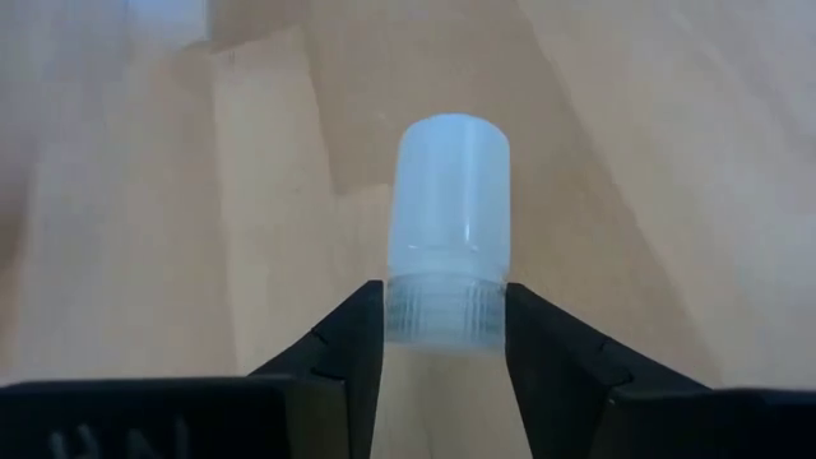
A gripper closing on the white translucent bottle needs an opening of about 3.2 centimeters.
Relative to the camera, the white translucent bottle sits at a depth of 10.2 centimeters.
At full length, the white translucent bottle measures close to 6.3 centimeters.
